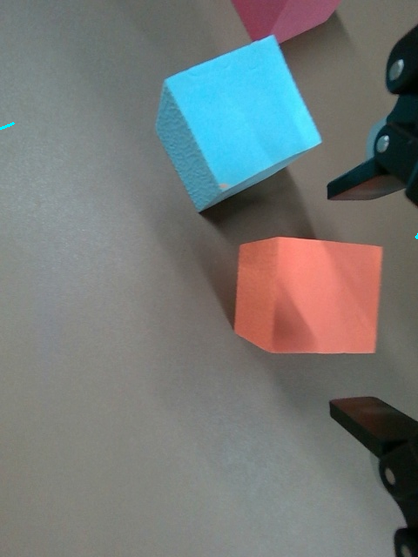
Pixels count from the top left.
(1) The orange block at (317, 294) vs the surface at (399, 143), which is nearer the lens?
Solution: The surface at (399, 143).
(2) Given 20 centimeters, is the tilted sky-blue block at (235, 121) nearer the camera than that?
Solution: Yep.
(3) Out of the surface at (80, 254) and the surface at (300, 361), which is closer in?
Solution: The surface at (80, 254).
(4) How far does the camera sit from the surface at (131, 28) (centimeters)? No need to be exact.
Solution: 21 centimeters.
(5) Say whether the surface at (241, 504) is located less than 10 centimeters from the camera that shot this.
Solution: Nope.
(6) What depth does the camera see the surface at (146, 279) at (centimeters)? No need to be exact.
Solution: 21 centimeters.
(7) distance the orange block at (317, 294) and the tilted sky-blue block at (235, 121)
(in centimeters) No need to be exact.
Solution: 10 centimeters.
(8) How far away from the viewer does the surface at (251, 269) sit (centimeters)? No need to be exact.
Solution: 20 centimeters.
